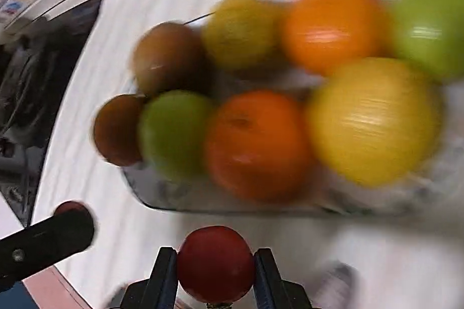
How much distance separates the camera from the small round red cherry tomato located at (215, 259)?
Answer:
About 11.3 cm from the camera.
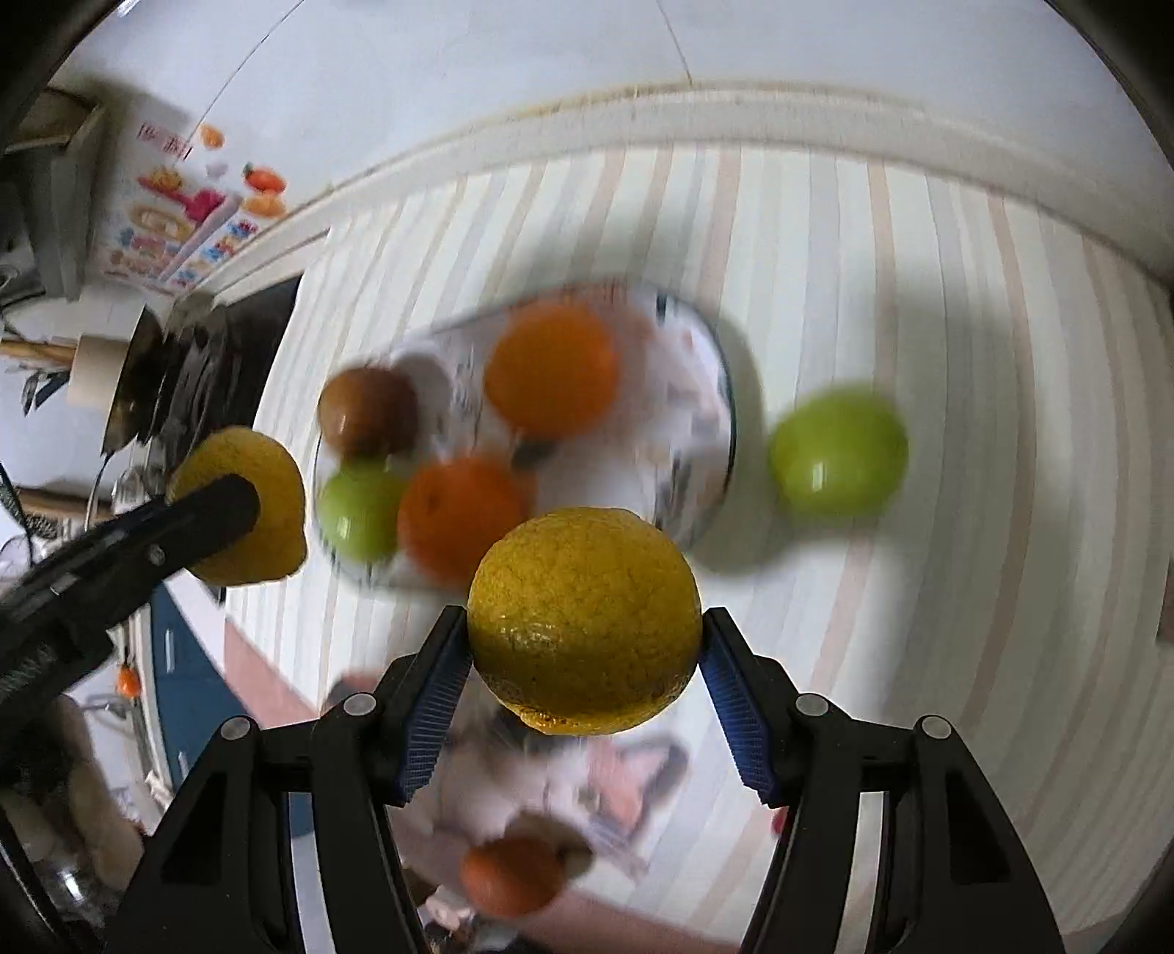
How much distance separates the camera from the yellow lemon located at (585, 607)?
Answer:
About 9.2 cm from the camera.
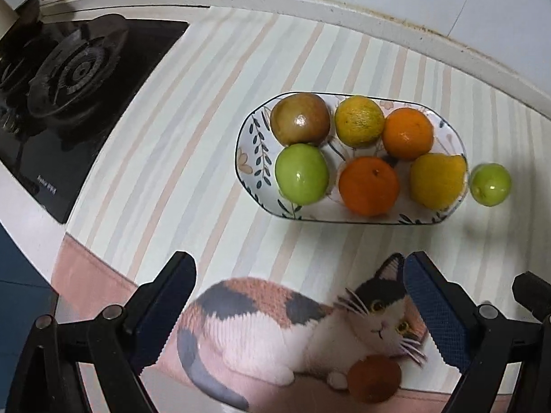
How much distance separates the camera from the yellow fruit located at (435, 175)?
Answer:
About 25.4 cm from the camera.
